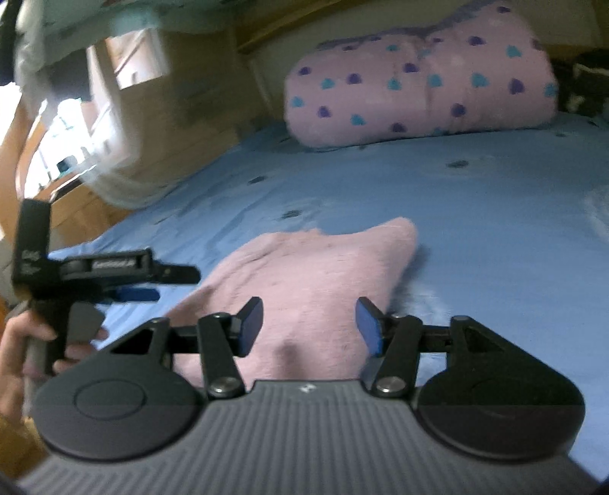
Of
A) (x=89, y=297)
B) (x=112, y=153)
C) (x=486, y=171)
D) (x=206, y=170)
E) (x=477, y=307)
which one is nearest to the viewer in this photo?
(x=89, y=297)

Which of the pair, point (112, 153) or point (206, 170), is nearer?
point (112, 153)

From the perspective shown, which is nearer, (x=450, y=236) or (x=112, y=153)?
(x=450, y=236)

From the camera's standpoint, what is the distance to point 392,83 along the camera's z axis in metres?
0.660

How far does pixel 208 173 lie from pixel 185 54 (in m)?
0.622

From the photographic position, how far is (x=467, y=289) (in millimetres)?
232

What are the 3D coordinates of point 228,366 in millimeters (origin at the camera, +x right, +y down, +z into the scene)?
(-21, 33, 64)

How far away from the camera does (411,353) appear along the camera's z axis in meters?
0.069

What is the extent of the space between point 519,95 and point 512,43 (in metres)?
0.139

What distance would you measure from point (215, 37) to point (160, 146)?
0.704 m

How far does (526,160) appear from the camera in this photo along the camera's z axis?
1.367 ft

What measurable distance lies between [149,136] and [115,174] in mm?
227

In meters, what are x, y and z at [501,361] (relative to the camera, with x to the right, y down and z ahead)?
(0.049, 0.032, 0.055)

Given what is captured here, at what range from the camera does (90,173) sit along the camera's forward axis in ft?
2.590

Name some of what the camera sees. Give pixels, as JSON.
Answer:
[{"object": "window", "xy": [61, 152]}]

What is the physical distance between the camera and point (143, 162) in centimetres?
97.8

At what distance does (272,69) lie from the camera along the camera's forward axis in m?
1.411

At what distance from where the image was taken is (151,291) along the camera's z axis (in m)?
0.209
